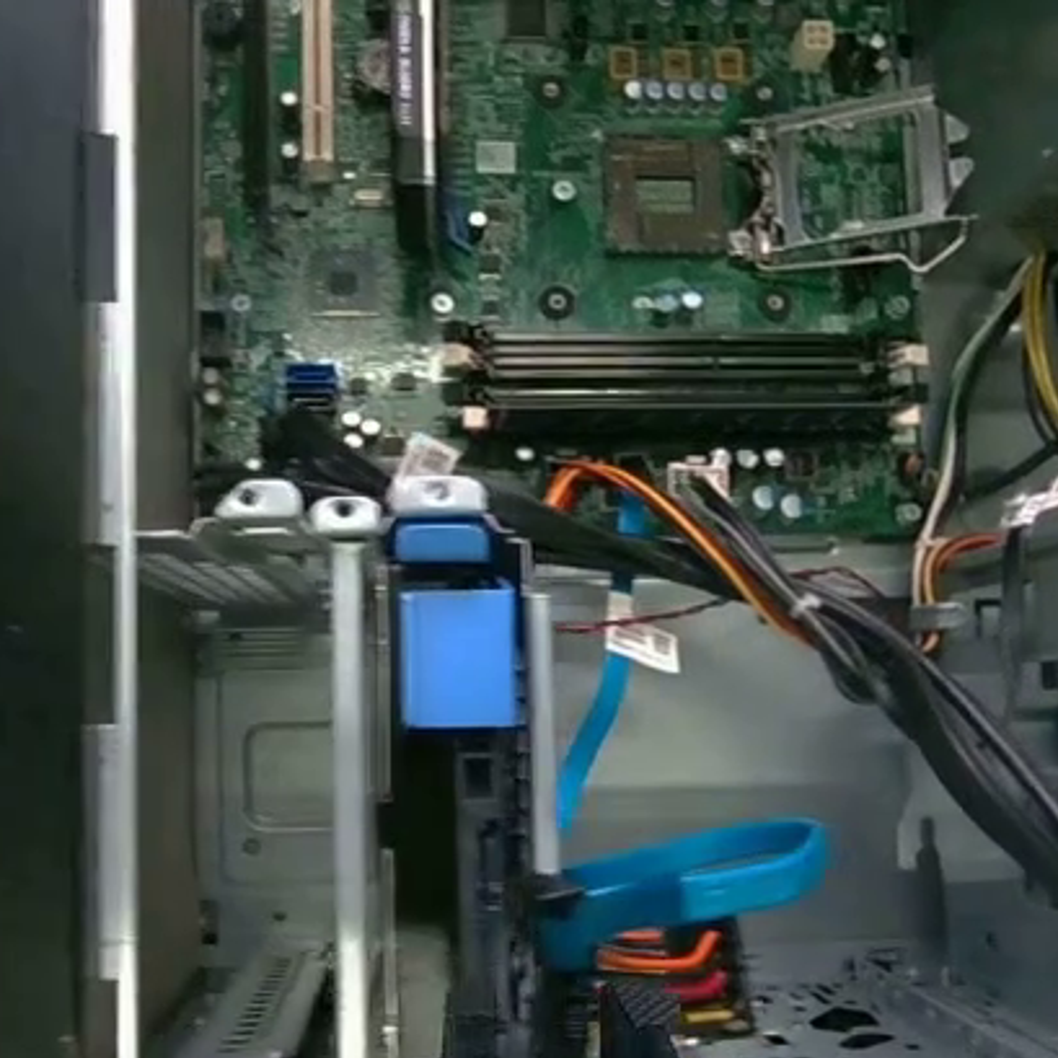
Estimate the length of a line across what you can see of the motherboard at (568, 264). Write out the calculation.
Real size ≈ 24.3 cm
Edges: (202, 259), (916, 269)
Apparent size = √((916 − 202)² + (269 − 259)²) = 714 px
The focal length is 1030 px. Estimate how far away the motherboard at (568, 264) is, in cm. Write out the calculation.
Distance = focal length × real size ÷ apparent size = 1030 × 24.3 ÷ 714 = 35.1 cm
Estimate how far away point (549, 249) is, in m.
0.35
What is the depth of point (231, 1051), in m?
0.23
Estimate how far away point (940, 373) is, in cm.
36.1
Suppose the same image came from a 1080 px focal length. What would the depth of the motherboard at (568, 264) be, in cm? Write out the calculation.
Distance = focal length × real size ÷ apparent size = 1080 × 24.3 ÷ 714 = 36.8 cm
